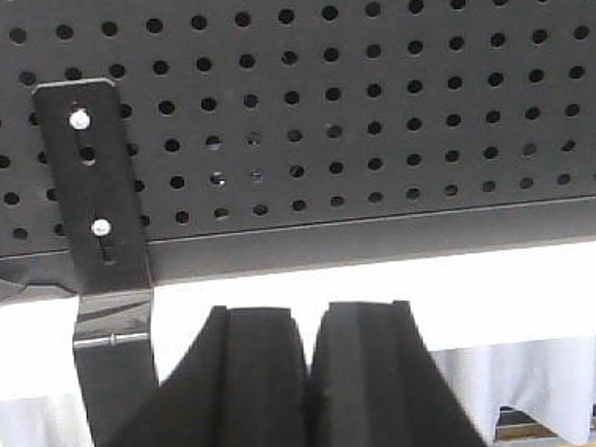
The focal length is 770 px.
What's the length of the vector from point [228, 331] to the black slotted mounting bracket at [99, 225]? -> About 21.9cm apart.
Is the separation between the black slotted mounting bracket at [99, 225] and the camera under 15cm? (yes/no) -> No.
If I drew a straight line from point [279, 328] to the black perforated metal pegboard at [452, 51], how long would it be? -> Looks like 21.0cm.
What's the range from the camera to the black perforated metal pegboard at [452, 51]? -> It's roughly 29.1cm from the lens.
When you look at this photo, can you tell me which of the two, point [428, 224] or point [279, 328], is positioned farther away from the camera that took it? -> Point [428, 224] is deeper.
